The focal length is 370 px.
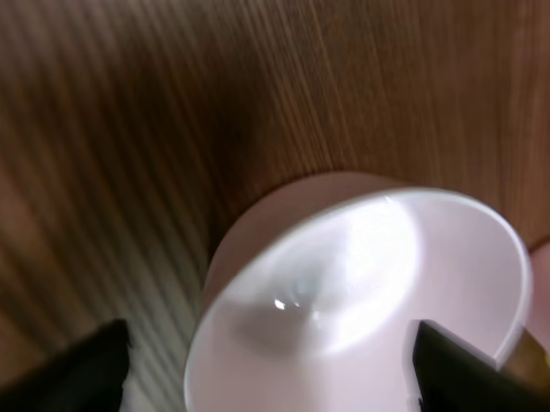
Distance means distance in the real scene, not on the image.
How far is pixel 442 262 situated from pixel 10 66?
167 millimetres

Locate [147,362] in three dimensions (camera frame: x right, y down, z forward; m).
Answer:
(-0.057, 0.069, 0.164)

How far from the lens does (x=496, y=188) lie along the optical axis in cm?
16.8

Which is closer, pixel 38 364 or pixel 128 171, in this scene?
pixel 128 171

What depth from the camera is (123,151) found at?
4.84 inches

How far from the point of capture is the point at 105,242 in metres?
0.135

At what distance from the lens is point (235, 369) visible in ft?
0.503

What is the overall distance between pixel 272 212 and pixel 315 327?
0.074 metres

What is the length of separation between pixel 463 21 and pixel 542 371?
0.789 ft

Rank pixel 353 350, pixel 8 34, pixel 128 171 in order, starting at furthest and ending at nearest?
pixel 353 350, pixel 128 171, pixel 8 34

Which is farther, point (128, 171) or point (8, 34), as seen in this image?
point (128, 171)

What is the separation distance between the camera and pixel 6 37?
0.335ft

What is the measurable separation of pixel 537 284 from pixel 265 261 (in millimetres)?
143

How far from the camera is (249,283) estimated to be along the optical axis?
0.504ft

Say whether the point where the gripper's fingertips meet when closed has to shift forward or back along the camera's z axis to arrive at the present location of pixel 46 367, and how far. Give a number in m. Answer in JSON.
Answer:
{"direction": "back", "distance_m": 0.028}

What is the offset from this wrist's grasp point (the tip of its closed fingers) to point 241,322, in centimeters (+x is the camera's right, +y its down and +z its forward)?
(-1.4, 1.6, 6.5)

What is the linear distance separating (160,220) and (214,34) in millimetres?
66

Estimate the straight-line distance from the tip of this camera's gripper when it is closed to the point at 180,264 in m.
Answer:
0.064

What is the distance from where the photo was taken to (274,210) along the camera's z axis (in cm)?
12.9

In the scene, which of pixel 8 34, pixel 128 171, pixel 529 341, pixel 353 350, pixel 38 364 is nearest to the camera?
pixel 8 34

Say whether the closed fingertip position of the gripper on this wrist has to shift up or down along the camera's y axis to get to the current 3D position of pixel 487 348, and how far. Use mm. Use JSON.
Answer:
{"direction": "down", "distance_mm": 22}

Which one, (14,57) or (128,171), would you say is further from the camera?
(128,171)

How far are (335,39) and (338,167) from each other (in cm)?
4.6

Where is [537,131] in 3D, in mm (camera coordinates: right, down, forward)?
(114, -32, 159)

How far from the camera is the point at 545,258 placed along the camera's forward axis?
0.188 metres

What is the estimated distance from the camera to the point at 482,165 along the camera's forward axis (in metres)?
0.161

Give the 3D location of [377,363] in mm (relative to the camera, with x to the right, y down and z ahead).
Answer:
(48, 74, 174)
